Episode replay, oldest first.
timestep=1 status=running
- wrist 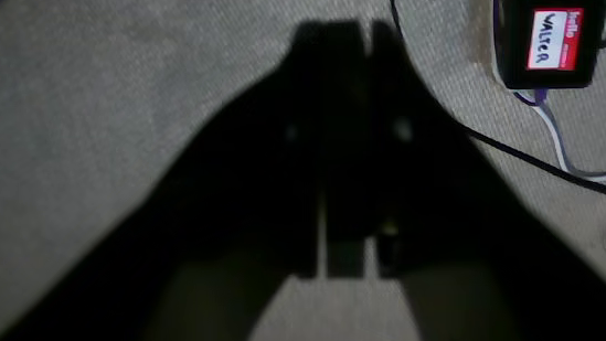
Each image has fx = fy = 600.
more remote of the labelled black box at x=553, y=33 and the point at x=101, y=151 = The point at x=101, y=151.
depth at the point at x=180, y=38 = 806mm.
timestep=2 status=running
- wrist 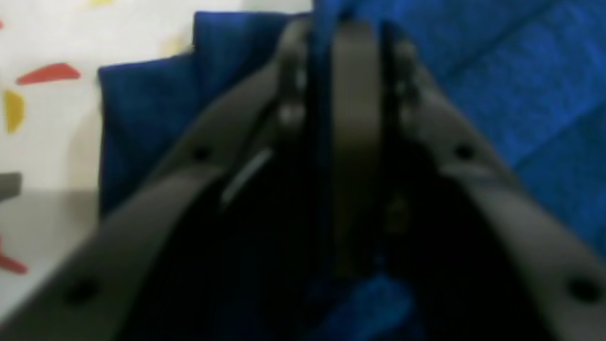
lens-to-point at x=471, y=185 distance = 80mm.
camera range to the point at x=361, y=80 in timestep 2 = 103mm.
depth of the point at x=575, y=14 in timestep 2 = 125mm.
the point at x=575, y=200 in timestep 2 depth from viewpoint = 136mm.
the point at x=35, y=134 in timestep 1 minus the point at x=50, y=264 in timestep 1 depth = -182mm.
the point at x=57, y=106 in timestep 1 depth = 893mm.
